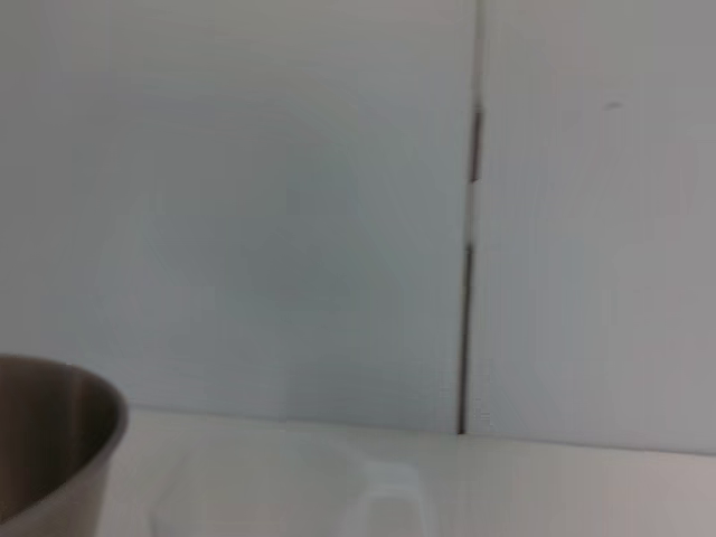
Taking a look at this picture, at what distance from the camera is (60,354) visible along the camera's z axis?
49.3 centimetres

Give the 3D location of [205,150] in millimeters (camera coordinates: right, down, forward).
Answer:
(-104, -78, 443)

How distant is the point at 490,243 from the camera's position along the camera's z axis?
41.6 centimetres

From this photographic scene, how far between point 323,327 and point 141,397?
0.14 m

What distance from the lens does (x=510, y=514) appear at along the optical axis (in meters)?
0.34

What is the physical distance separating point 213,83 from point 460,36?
0.16 metres

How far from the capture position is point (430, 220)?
42.1cm

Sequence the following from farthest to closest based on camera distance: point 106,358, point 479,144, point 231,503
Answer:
1. point 106,358
2. point 479,144
3. point 231,503

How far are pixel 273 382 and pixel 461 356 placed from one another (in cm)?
12.9

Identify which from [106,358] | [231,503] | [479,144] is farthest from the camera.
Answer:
[106,358]

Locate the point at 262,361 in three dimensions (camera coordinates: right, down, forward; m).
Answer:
(-0.070, 0.062, 0.460)

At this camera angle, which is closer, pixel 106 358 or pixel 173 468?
pixel 173 468

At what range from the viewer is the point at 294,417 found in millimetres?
461

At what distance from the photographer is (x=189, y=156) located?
446 millimetres

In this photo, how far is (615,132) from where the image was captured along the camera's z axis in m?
0.39

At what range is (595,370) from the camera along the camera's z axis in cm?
42.0

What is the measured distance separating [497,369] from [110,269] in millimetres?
272

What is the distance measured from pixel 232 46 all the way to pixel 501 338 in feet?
0.82

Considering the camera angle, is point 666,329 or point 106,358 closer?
point 666,329

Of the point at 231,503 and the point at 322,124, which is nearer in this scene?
the point at 231,503

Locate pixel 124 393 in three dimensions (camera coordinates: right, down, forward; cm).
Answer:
(-17.1, 8.8, 48.5)

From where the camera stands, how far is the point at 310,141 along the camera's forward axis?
0.43 m

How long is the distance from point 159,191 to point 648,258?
0.31 meters
